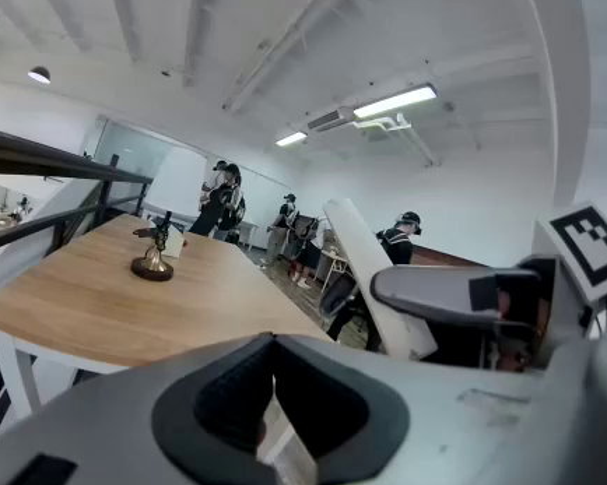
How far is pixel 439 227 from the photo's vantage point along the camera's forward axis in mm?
3068

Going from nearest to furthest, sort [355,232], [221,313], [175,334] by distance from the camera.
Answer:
1. [355,232]
2. [175,334]
3. [221,313]

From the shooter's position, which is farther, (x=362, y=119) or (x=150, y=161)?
(x=150, y=161)

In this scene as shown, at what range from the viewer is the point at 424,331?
0.121 meters

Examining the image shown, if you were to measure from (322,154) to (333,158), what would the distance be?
1.613 feet

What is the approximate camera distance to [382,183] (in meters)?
3.994

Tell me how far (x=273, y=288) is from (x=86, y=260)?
0.680m

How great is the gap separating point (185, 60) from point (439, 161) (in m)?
4.969

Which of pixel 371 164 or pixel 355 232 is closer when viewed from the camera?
pixel 355 232

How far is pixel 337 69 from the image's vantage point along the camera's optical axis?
262.2cm

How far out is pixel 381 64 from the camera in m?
2.301

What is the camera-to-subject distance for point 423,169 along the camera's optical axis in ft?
11.199

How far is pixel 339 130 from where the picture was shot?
3955 millimetres

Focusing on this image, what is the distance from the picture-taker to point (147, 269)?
0.491 meters

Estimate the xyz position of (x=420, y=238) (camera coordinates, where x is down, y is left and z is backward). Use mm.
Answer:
(-54, -1886, -3292)

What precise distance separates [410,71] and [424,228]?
2.286m

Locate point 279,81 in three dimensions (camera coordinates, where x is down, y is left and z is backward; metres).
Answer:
(-2.949, 0.349, -3.258)

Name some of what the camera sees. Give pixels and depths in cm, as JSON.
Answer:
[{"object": "table", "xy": [97, 301], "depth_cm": 29.6}]
